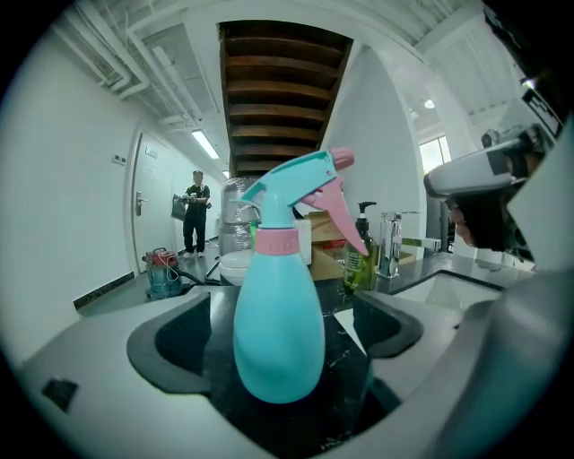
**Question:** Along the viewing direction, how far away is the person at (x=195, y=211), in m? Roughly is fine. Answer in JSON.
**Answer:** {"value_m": 2.12}

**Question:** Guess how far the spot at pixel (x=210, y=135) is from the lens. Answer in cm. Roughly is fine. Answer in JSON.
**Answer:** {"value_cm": 239}

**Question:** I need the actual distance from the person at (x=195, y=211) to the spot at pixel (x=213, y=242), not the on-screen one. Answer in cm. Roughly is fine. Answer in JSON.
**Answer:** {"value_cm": 180}

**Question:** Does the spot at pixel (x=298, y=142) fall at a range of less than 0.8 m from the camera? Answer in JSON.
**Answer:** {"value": false}

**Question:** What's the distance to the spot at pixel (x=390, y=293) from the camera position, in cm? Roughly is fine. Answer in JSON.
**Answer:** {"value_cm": 23}

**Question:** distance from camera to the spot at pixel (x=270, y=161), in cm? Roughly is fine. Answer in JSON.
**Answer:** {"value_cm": 198}

